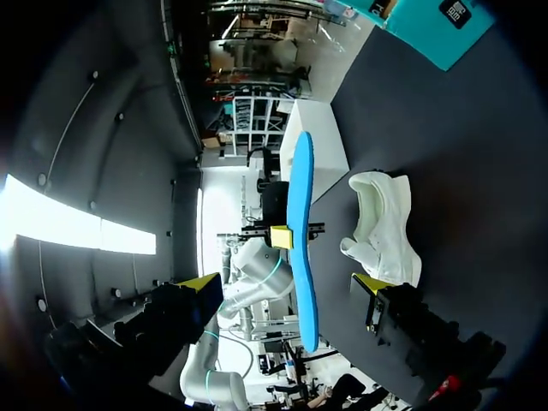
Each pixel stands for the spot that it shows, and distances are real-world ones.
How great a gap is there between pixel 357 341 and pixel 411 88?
712mm

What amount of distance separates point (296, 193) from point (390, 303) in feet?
0.509

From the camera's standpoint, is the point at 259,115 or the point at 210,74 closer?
the point at 210,74

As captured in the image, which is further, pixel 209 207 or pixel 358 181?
pixel 209 207

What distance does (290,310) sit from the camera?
4037 millimetres

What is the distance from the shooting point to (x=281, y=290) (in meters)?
0.450

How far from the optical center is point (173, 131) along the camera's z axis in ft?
11.035

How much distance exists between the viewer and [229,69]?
2666 mm

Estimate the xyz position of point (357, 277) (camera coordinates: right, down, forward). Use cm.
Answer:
(4.4, 4.2, 10.1)

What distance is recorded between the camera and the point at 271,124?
4.114 meters

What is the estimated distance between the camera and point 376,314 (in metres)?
0.070

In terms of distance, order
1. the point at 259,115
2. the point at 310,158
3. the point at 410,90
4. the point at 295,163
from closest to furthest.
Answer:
the point at 310,158 → the point at 295,163 → the point at 410,90 → the point at 259,115

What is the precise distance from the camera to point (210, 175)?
4868 mm

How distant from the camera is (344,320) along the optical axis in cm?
54.5

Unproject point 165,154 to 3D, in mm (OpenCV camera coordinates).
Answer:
(-3160, -1466, 3758)

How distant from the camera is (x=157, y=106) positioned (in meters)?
2.478

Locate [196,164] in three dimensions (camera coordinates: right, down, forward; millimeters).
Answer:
(-2714, -1380, 4806)

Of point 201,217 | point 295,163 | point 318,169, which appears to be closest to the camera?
point 295,163

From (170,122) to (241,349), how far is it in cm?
607.5

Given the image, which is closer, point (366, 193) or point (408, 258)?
point (408, 258)

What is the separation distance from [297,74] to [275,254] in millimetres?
3828

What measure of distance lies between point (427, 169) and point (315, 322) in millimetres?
312

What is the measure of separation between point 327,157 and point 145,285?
4.041 meters
